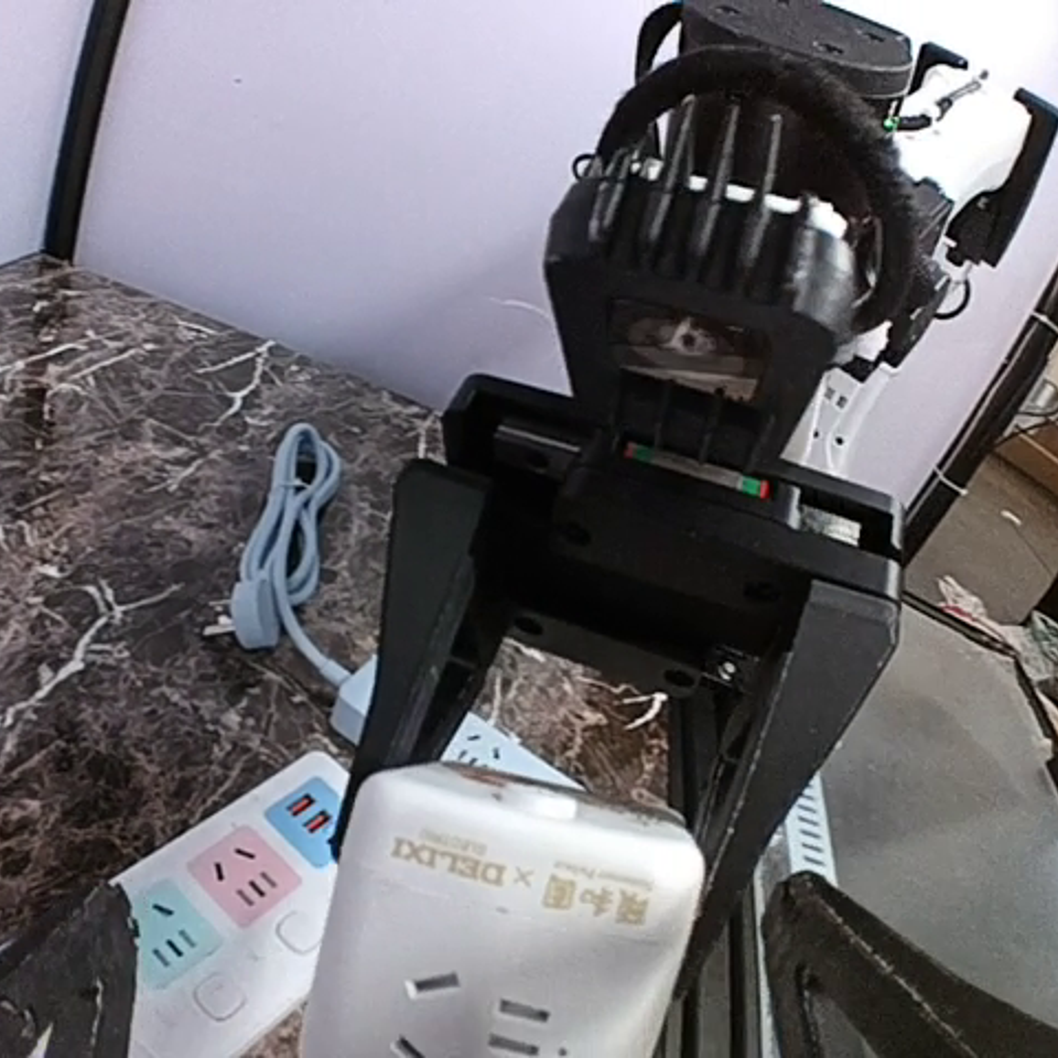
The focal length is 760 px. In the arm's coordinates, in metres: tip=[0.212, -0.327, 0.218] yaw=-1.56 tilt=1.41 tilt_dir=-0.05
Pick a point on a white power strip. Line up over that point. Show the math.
White power strip: pixel (232, 898)
Going straight down, the gripper lands at: (422, 974)
Offset right in the image ~ -0.024 m
Offset up in the image ~ 0.088 m
Image right, in the arm's axes = (cos(yaw), sin(yaw)) = (cos(-1.56), sin(-1.56)) = (0.011, -1.000)
Image up, in the arm's axes = (-sin(yaw), cos(yaw)) = (1.000, 0.011)
Move = offset right * image right + offset up * image up = -0.024 * (0.011, -1.000) + 0.088 * (1.000, 0.011) = (0.088, 0.025) m
New position = tip + move = (0.212, -0.327) + (0.088, 0.025) = (0.300, -0.302) m
Length of the move = sqrt(0.088**2 + 0.025**2) = 0.091 m
Lined up to begin with (within 0.02 m)? 0.091 >= 0.02, so no
